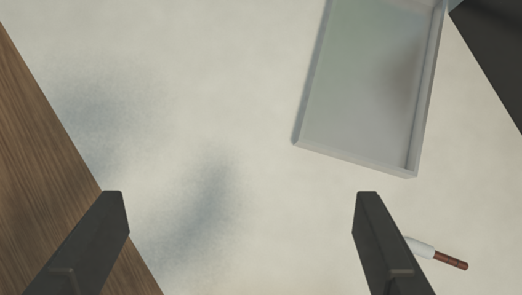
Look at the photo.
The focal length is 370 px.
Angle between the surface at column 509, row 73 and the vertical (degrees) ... 0
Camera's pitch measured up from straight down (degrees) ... 14
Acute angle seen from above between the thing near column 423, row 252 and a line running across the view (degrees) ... 20
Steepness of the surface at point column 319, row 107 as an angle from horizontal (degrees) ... 0
